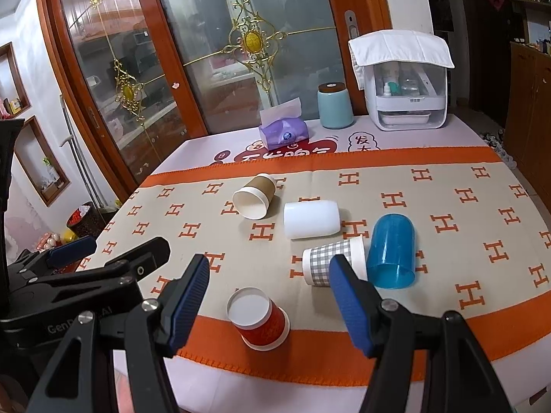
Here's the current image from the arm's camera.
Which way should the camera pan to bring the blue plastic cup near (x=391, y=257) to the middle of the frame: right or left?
Right
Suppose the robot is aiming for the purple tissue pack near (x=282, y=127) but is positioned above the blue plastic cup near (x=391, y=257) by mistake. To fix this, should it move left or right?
Left
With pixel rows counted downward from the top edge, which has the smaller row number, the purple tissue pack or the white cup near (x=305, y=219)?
The purple tissue pack
